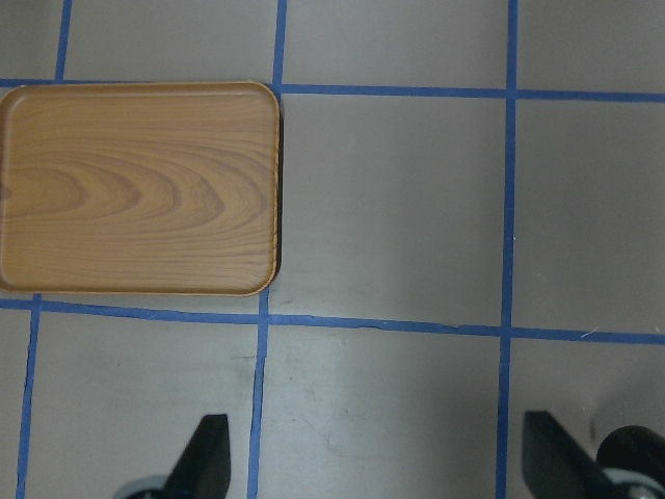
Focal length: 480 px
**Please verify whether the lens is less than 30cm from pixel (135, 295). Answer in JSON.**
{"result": false}

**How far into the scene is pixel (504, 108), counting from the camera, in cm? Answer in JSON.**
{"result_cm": 49.1}

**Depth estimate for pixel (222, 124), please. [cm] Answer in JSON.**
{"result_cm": 50.5}

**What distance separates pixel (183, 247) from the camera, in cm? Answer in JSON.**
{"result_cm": 49.8}

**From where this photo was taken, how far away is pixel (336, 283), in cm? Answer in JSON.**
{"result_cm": 48.8}

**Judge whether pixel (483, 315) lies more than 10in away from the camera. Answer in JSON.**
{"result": true}

